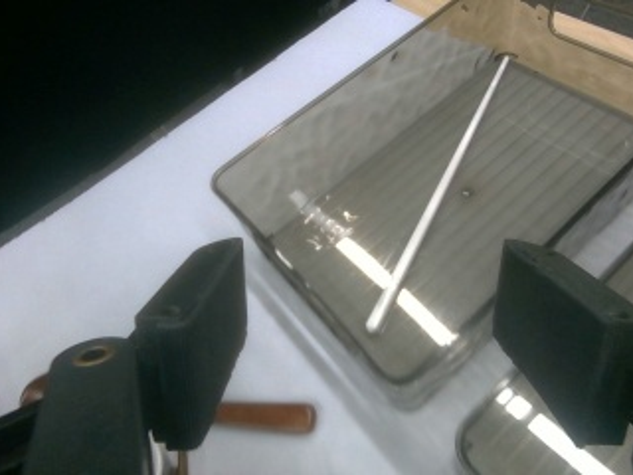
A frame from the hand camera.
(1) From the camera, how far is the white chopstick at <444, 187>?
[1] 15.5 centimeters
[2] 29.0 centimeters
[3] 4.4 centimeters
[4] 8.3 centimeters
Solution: [2] 29.0 centimeters
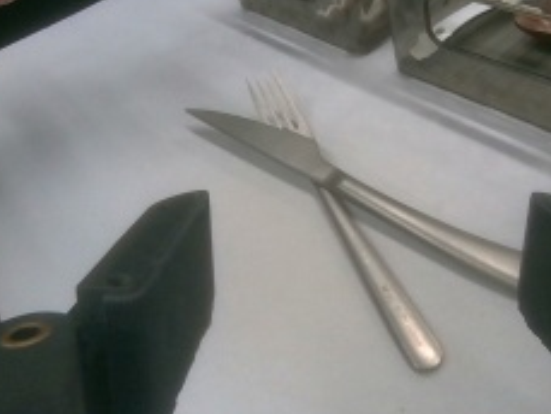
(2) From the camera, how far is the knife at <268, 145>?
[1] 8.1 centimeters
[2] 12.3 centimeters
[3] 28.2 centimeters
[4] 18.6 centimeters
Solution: [3] 28.2 centimeters
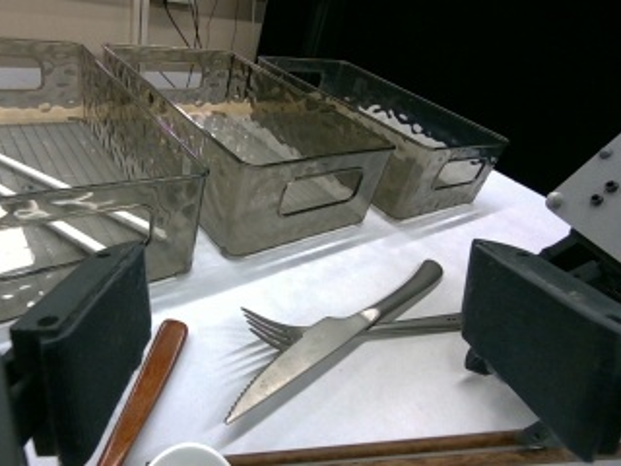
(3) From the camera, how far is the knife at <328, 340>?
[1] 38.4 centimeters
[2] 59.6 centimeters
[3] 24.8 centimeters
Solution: [3] 24.8 centimeters
